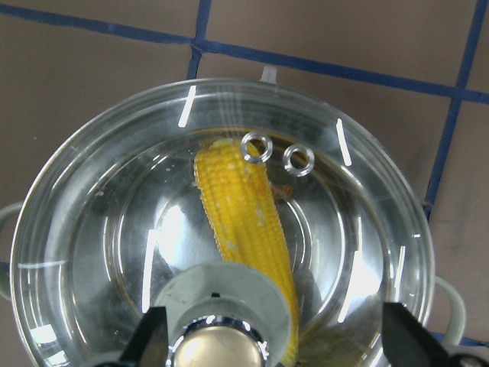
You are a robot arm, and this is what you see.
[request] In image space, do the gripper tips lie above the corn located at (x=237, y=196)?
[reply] No
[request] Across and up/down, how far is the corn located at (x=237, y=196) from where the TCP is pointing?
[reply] Left 1.9 cm, up 4.2 cm
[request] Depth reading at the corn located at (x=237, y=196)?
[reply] 24.0 cm
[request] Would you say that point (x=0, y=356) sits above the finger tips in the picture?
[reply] No
